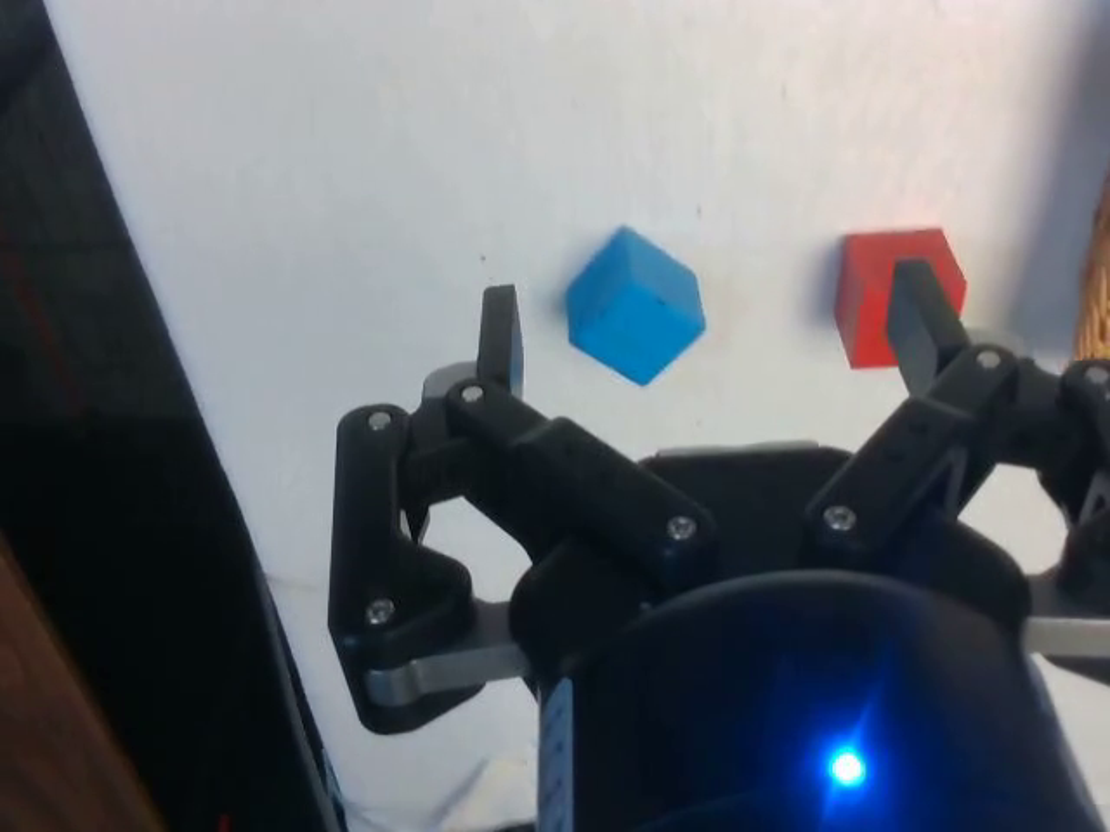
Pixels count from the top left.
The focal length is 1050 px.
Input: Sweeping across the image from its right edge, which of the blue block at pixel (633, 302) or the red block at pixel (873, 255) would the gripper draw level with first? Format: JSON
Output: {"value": "the red block"}
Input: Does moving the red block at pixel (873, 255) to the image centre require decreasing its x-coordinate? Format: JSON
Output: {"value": "yes"}
